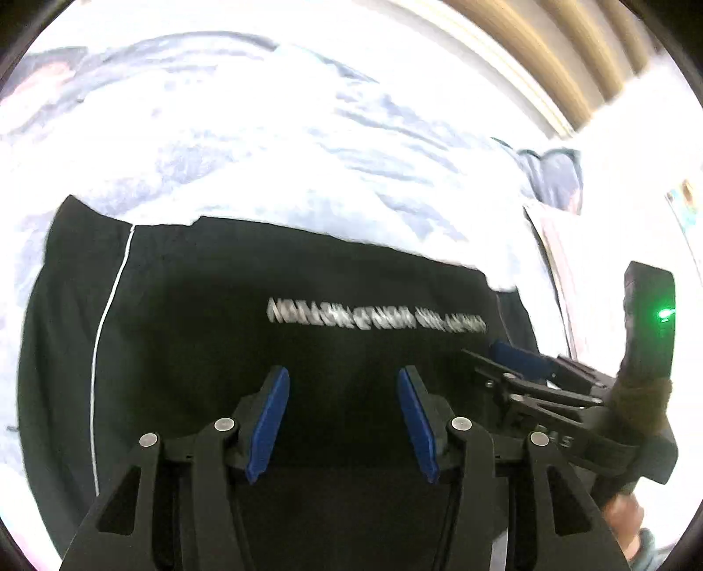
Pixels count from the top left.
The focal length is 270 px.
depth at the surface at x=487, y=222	19.6 in.
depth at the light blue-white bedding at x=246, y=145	11.9 in.
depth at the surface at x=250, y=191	11.1 in.
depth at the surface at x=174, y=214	9.2 in.
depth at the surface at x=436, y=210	16.9 in.
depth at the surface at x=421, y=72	18.3 in.
